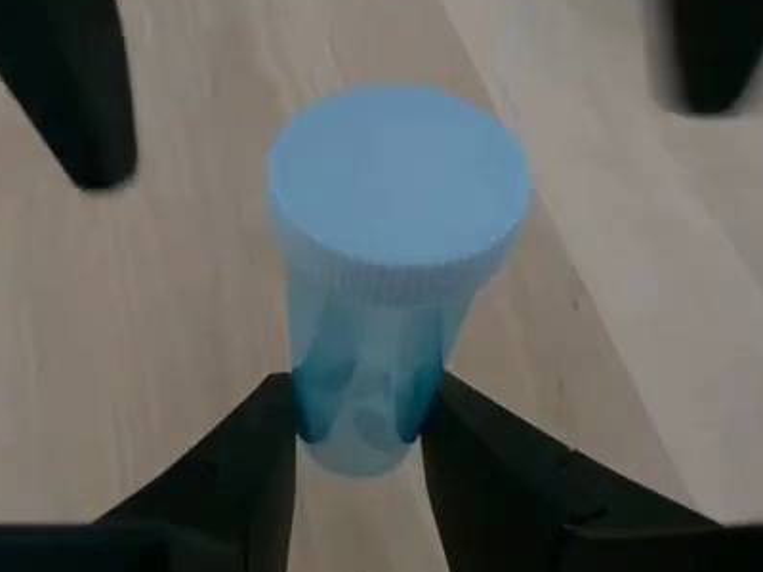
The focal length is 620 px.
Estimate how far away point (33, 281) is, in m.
0.198
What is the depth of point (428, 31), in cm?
23.1
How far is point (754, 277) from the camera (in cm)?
17.5
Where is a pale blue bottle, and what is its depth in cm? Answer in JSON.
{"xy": [399, 172], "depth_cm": 6.1}
